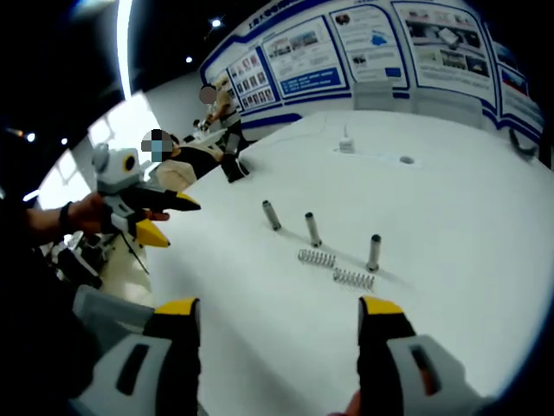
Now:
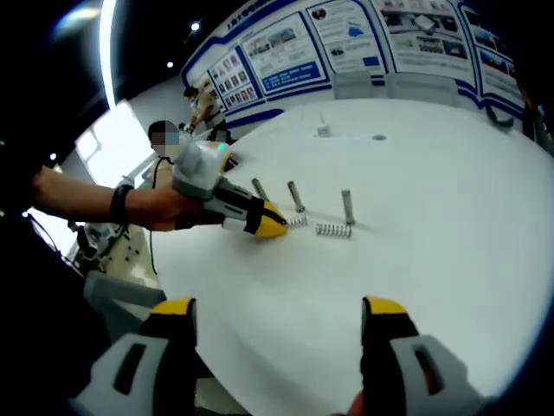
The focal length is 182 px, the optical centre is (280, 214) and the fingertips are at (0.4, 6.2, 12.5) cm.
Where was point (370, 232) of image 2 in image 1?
[394, 281]
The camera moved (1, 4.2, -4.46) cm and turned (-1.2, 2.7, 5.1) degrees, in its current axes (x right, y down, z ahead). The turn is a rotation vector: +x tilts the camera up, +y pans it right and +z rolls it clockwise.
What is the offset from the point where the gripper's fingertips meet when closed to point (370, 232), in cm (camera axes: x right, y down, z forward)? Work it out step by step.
Match in image 1: (394, 281)
Lens distortion: too large to triangulate
Depth ≈ 22.7 cm
Right of the camera ≈ 12.5 cm
Down from the camera ≈ 2.5 cm
Offset = (right, down, depth) - fingertips = (12.5, 2.5, 22.7) - (0.4, 6.2, 12.5) = (12.1, -3.7, 10.2) cm
Between the fingers? no
